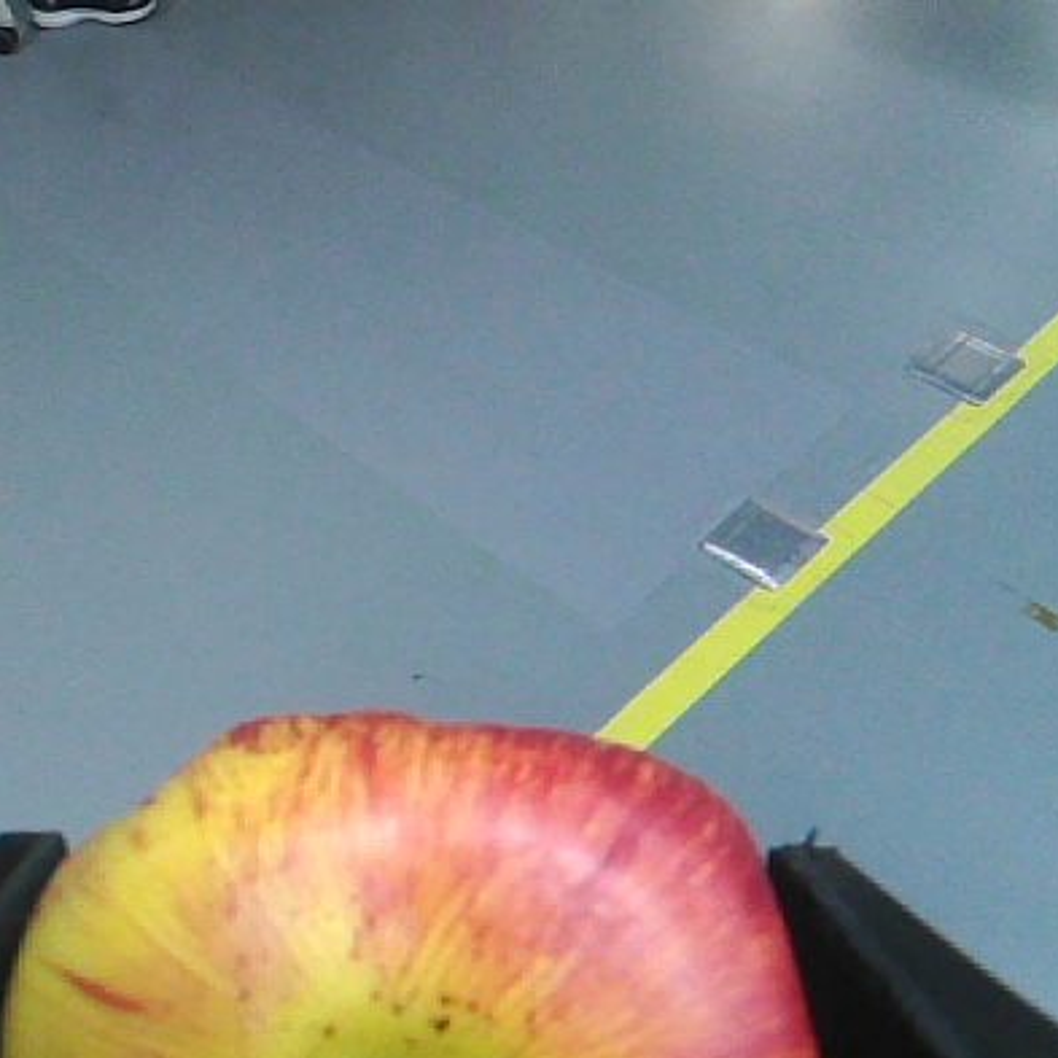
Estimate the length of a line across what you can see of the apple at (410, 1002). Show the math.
Real size ≈ 6.0 cm
Endpoints: (9, 1002), (803, 1002)
Apparent size = 803 - 9 = 794 px
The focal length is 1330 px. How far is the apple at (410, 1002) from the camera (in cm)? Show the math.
Distance from the camera = focal length × real size / apparent size = 1330 × 6.0 / 794 = 10.1 cm
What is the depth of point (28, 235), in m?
2.221
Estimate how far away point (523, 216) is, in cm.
213.1
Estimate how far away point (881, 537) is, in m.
1.634
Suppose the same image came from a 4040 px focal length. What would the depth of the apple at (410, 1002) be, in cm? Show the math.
Distance from the camera = focal length × real size / apparent size = 4040 × 6.0 / 794 = 30.5 cm
